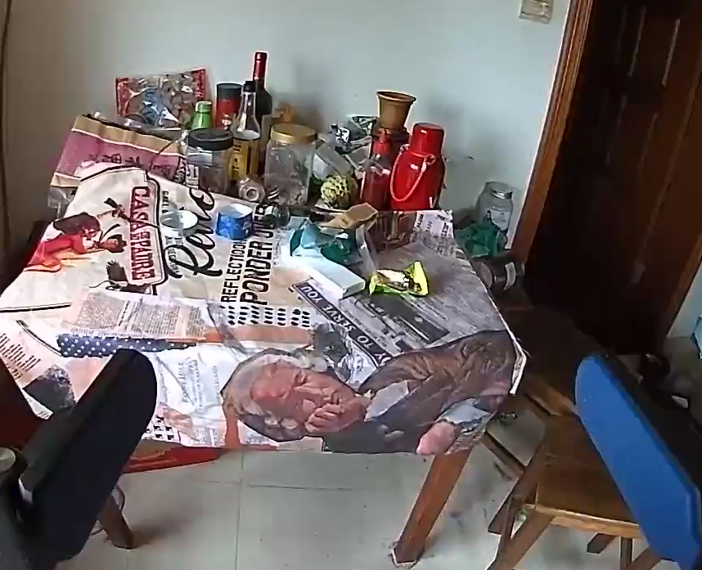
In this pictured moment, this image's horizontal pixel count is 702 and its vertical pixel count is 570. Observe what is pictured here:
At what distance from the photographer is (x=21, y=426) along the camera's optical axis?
41.22 inches

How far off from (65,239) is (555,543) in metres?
1.328

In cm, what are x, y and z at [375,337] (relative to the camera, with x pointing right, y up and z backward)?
(3.2, -7.2, -68.5)

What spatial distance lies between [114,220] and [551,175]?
114.6cm

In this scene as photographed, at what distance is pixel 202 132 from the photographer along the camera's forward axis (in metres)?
0.894

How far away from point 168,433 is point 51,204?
48.1 cm

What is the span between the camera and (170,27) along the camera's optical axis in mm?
1043

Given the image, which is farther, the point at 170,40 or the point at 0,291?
the point at 0,291

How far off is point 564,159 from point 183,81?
5.931 ft

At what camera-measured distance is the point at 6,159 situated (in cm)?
115.0

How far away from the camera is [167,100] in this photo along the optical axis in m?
1.113

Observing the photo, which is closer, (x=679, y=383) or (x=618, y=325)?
(x=679, y=383)

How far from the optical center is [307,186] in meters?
0.999

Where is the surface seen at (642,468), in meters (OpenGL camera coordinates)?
(0.056, -0.038, -0.083)

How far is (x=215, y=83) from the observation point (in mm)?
1131

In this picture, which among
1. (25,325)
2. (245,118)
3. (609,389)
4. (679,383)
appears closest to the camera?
(609,389)

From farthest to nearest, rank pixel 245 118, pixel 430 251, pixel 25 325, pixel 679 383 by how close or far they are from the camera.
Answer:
pixel 679 383 → pixel 245 118 → pixel 430 251 → pixel 25 325

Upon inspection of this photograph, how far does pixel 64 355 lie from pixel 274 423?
1.010 ft

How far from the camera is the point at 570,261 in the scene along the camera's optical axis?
2261 mm

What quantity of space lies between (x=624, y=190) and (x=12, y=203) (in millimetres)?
2272

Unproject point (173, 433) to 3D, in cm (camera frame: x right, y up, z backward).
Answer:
(-26.4, -22.9, -69.9)

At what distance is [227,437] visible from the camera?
2.324 ft

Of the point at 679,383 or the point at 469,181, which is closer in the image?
the point at 469,181
